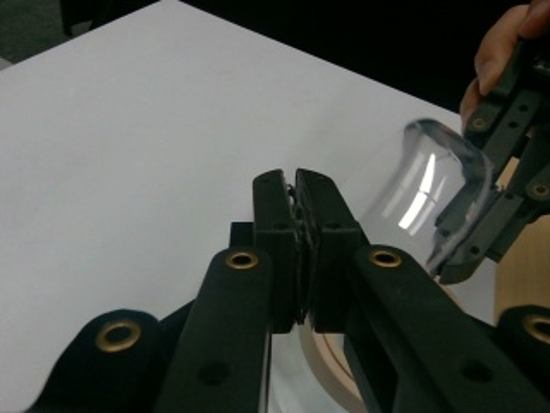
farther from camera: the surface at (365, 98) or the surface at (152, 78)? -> The surface at (365, 98).
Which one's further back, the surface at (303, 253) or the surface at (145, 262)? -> The surface at (145, 262).
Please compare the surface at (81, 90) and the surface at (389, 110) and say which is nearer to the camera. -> The surface at (81, 90).
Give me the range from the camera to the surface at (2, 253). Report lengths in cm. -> ~24.6 cm.
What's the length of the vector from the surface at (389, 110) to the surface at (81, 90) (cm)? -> ~37.1 cm.
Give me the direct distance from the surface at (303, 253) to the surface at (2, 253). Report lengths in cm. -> ~25.0 cm.
